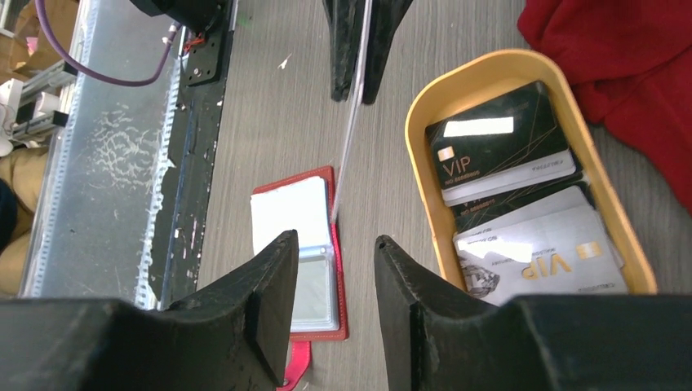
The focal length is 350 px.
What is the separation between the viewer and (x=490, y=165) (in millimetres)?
245

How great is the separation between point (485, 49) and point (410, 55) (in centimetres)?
6.4

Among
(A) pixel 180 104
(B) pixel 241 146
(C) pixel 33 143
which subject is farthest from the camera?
(C) pixel 33 143

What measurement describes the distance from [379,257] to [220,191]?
340mm

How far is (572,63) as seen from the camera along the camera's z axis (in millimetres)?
215

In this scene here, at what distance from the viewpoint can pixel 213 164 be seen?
444 mm

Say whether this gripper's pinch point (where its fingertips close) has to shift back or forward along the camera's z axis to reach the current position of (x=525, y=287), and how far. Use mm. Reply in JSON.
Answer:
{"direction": "forward", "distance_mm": 73}

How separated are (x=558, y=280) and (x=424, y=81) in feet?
0.61

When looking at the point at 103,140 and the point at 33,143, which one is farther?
the point at 33,143

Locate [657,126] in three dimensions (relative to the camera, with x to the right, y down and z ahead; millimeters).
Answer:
(184, -43, 204)

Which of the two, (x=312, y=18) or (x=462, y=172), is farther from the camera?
(x=312, y=18)

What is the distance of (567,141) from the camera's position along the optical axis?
22.5 centimetres

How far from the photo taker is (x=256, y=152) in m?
0.40

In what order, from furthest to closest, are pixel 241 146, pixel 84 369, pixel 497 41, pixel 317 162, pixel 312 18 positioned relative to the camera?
pixel 241 146 → pixel 312 18 → pixel 317 162 → pixel 497 41 → pixel 84 369

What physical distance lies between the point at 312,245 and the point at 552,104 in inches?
8.63

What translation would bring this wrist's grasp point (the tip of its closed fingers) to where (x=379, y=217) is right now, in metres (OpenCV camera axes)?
(0.036, -0.003, 0.154)

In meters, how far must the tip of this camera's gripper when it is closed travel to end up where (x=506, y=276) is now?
0.14

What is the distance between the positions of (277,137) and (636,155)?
309 mm

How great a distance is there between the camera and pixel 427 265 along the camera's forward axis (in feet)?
0.90

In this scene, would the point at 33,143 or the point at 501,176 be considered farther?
the point at 33,143

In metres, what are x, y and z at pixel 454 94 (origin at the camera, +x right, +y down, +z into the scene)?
(0.084, -0.079, 0.261)

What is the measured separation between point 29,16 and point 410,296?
3.50m

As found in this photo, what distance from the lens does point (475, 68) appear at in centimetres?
23.9

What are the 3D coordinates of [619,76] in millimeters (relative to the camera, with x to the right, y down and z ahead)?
(168, -75, 211)

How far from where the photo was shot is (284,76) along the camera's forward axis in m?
0.40

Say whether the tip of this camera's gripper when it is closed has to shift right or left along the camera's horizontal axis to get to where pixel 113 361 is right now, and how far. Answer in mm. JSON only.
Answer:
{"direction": "left", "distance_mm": 20}

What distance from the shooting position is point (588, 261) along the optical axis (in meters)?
0.21
